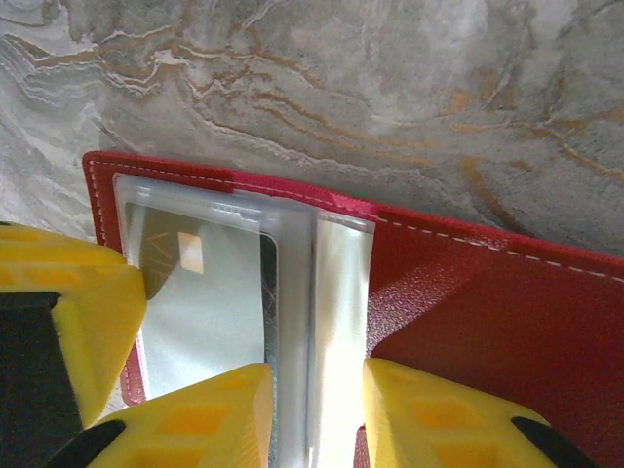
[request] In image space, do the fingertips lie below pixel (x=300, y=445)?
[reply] no
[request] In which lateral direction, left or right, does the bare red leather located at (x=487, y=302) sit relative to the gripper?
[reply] right
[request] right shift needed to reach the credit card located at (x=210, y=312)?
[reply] no
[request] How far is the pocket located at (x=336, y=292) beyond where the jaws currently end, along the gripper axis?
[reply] 0.3 inches
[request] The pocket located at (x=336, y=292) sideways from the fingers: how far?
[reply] right 0.2 inches
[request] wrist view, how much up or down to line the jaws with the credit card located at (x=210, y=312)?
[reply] up 0.3 inches
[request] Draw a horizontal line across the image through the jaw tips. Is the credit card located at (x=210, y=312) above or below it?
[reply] above
